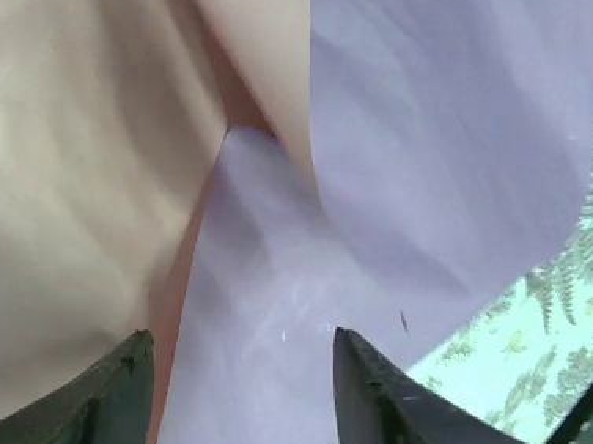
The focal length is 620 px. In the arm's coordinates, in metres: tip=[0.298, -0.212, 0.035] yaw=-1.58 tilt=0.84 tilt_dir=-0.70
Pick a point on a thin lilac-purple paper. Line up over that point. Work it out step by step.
Thin lilac-purple paper: at (461, 2)
Going straight down, the gripper lands at: (188, 322)
Gap right in the image ≈ 0.103 m
Gap up in the image ≈ 0.090 m
Image right, in the arm's axes = (cos(yaw), sin(yaw)) = (cos(-1.58), sin(-1.58)) = (-0.009, -1.000)
Image up, in the arm's axes = (-sin(yaw), cos(yaw)) = (1.000, -0.009)
Move = gap right × image right + gap up × image up = 0.103 × (-0.009, -1.000) + 0.090 × (1.000, -0.009) = (0.089, -0.104) m
Target = tip + move = (0.298, -0.212) + (0.089, -0.104) = (0.387, -0.316) m
Distance to move = √(0.089² + (-0.104)²) = 0.137 m
Lined up before moving (within 0.02 m)? 0.137 ≥ 0.02, so no
